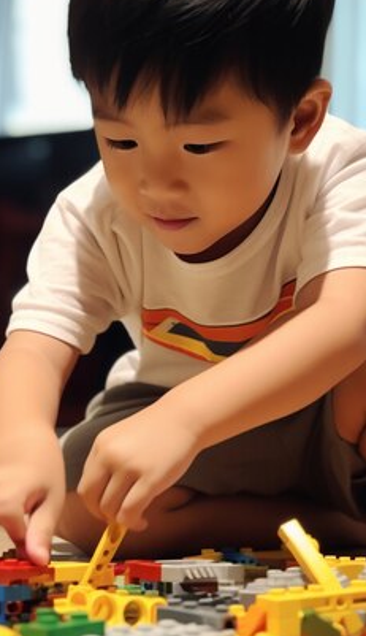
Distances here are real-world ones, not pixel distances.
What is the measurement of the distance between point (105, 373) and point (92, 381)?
5 cm

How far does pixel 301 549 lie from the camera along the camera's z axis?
78 centimetres

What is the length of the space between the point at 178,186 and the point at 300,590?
0.29 m

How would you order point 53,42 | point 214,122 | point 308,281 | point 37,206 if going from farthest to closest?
point 53,42
point 37,206
point 308,281
point 214,122

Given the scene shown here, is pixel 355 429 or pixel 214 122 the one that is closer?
pixel 214 122

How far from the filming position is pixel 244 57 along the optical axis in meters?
0.87

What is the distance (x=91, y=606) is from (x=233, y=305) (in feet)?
1.40

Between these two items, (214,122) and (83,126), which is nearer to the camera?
(214,122)

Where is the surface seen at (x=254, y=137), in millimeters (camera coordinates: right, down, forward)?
(48, -121, 885)

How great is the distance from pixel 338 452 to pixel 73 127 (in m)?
4.06

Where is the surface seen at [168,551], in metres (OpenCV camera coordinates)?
(-0.01, 0.21, 1.19)

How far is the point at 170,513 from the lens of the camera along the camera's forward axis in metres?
1.19

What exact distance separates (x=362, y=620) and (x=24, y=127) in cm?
472

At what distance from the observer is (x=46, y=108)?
5195 millimetres

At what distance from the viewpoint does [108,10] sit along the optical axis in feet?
2.88

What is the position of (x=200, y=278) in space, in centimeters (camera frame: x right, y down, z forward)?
(1, -3, 108)

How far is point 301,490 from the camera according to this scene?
4.07 feet

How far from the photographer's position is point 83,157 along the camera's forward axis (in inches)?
159

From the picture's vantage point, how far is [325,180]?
1060 millimetres

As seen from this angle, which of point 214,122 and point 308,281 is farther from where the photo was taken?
point 308,281

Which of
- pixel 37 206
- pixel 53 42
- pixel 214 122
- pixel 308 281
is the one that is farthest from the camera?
pixel 53 42

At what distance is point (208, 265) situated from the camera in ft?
3.51

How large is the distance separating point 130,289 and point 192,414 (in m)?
0.33
